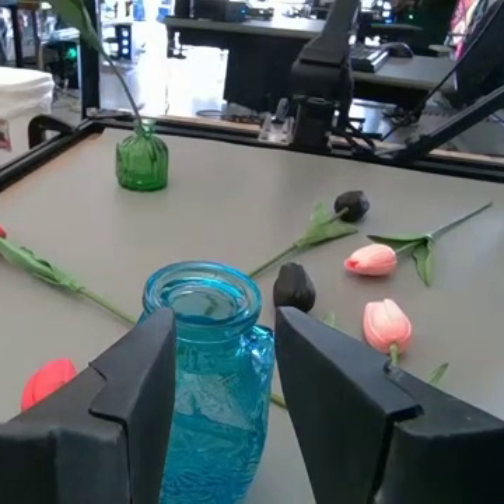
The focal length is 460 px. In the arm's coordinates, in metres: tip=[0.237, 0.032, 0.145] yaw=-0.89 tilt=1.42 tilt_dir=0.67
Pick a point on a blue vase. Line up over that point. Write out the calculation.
Blue vase: pixel (209, 366)
Where the gripper would land: below the image
Offset right in the image ≈ 0.001 m
Offset up in the image ≈ 0.041 m
Image right, in the arm's axes = (cos(yaw), sin(yaw)) = (cos(-0.89), sin(-0.89)) = (0.629, -0.777)
Image up, in the arm's axes = (-sin(yaw), cos(yaw)) = (0.777, 0.629)
Move = offset right × image right + offset up × image up = 0.001 × (0.629, -0.777) + 0.041 × (0.777, 0.629) = (0.032, 0.025) m
Goal = tip + move = (0.237, 0.032) + (0.032, 0.025) = (0.269, 0.057) m
Distance to move = √(0.032² + 0.025²) = 0.041 m
Lined up to begin with (within 0.02 m)? 0.041 ≥ 0.02, so no
